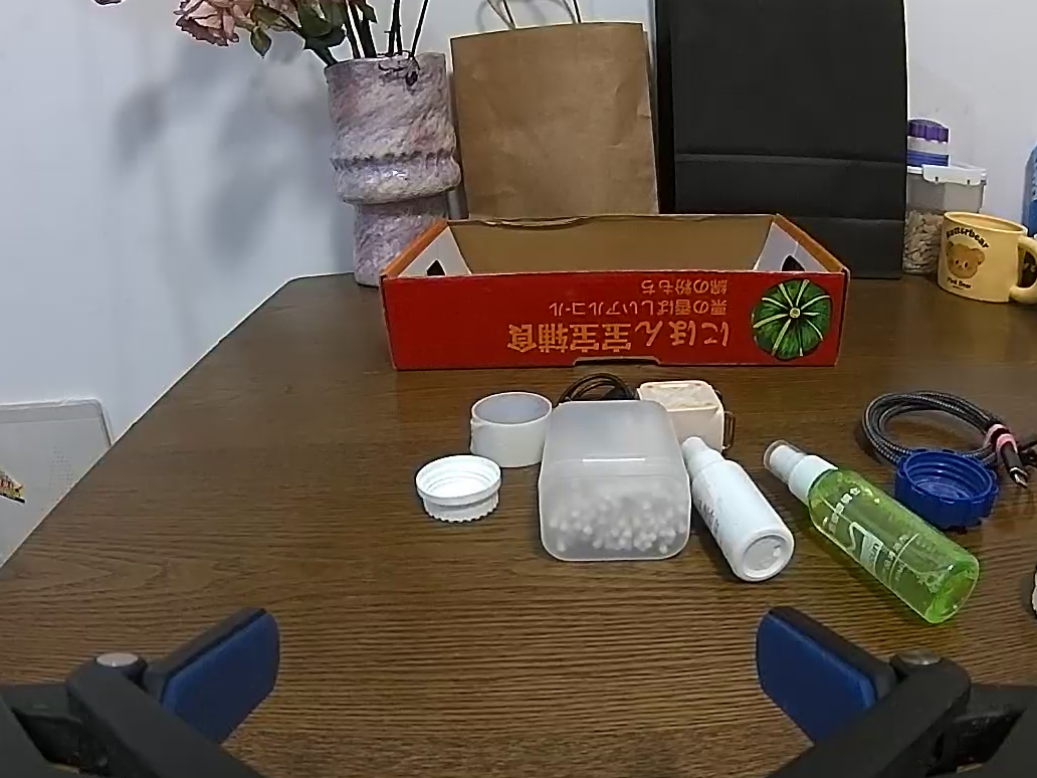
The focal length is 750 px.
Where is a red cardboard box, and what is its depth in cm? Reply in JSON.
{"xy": [671, 290], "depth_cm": 50.4}
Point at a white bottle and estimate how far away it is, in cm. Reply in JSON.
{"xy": [755, 540], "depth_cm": 29.7}
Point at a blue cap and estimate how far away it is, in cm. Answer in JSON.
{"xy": [951, 490], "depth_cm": 33.9}
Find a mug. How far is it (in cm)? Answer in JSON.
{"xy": [984, 249], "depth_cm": 64.3}
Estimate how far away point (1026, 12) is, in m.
0.688
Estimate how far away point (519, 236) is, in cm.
72.7
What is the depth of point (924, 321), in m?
0.607
